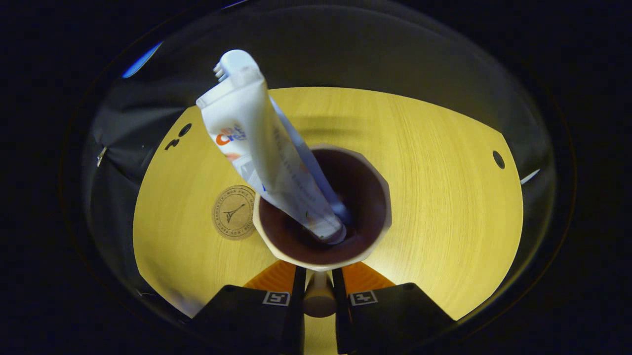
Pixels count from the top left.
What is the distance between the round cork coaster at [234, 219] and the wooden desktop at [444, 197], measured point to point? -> roughly 31.9 centimeters
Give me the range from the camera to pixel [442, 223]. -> roughly 17.0 centimeters
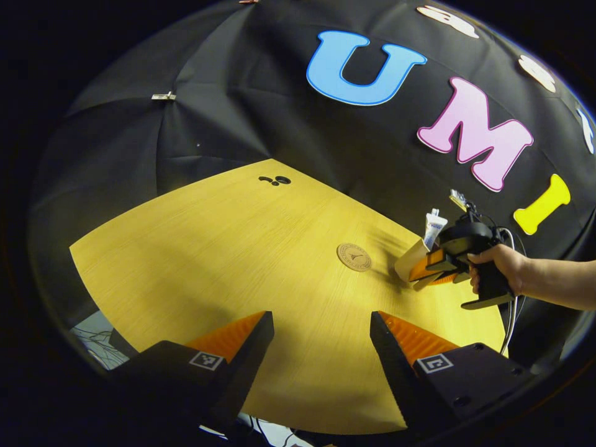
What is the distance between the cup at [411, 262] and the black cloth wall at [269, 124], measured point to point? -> roughly 67.2 centimeters
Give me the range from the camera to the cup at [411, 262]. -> roughly 36.6 centimeters
